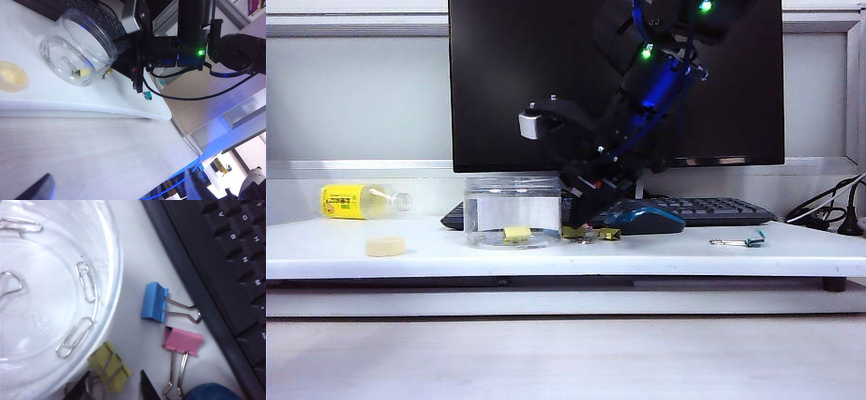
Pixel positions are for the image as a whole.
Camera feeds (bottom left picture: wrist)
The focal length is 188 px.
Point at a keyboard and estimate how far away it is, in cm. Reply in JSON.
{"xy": [224, 262], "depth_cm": 13.8}
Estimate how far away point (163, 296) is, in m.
0.136
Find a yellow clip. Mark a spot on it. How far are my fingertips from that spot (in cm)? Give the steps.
Where the fingertips would meet: at (117, 373), depth: about 9.6 cm
Yellow clip: at (108, 367), depth: about 11.1 cm
Forward = object depth - fingertip depth = 11.1 - 9.6 = 1.5 cm
Right of the fingertips: about -0.7 cm
Down from the fingertips: about 0.3 cm
Distance = sqrt(forward^2 + right^2 + down^2) = sqrt(1.5^2 + (-0.7)^2 + 0.3^2) = 1.7 cm
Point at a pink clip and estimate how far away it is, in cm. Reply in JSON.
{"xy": [182, 342], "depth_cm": 13.2}
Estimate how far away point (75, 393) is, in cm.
7.8
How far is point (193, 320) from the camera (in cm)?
14.5
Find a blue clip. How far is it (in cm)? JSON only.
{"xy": [154, 306], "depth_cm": 12.8}
